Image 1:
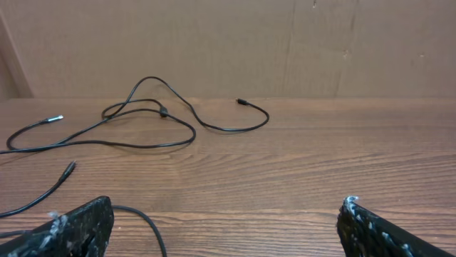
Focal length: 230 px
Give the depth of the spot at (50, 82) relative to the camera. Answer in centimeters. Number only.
60
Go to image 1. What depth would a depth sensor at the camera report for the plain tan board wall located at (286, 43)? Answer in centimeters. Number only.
56
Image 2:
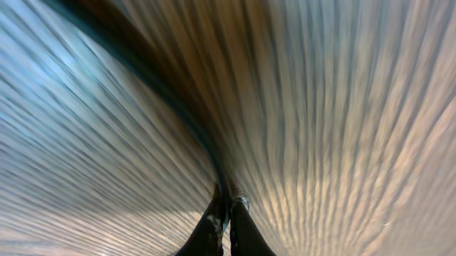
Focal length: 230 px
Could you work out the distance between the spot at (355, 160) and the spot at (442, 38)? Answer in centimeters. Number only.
5
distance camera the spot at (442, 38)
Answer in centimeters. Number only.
6
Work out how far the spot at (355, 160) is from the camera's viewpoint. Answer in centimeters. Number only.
9
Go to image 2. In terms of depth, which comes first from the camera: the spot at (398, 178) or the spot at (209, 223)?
spot at (209, 223)
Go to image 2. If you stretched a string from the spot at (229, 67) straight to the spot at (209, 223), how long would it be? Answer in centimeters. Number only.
5
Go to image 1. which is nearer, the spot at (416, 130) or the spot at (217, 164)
spot at (217, 164)
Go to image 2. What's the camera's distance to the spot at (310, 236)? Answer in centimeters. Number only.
15
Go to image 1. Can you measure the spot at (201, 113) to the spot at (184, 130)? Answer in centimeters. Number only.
8
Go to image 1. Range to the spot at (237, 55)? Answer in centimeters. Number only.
57
